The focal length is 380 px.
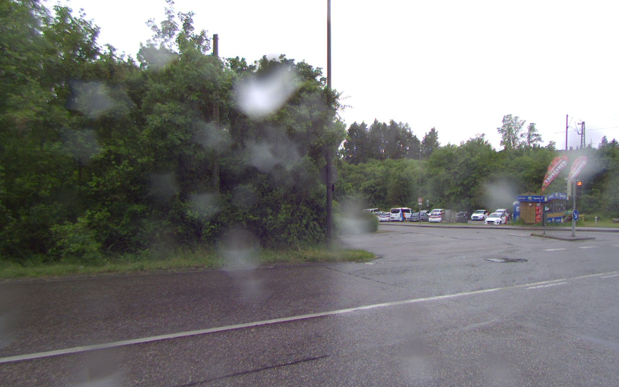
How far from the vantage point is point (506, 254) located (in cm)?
1266

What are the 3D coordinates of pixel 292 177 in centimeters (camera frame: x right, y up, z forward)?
(-51, 46, 1180)

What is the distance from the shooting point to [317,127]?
481 inches

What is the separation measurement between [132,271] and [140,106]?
4.25 meters

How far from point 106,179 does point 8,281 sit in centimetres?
277

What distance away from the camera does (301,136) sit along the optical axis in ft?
37.2

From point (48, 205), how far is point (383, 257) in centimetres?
865

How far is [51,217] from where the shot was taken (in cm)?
878

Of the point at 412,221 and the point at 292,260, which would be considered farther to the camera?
the point at 412,221

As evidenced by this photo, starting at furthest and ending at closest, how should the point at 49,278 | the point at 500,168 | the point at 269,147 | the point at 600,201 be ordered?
the point at 500,168
the point at 600,201
the point at 269,147
the point at 49,278

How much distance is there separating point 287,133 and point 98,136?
5.37m

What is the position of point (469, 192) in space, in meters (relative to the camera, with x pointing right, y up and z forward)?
(26.95, 0.20, 64.10)

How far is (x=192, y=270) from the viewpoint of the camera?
8.74 meters

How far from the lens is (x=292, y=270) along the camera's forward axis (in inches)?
438

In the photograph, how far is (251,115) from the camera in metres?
10.0

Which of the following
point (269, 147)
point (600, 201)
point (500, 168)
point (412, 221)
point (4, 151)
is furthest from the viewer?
point (500, 168)

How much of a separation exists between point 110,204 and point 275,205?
429 cm

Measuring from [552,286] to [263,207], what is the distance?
7568 millimetres

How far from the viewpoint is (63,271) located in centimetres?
753

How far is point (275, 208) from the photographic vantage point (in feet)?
37.8

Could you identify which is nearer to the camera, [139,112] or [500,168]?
[139,112]

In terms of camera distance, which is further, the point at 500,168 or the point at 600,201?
the point at 500,168

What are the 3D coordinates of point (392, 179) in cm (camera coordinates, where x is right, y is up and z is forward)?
(1602, 259, 7364)
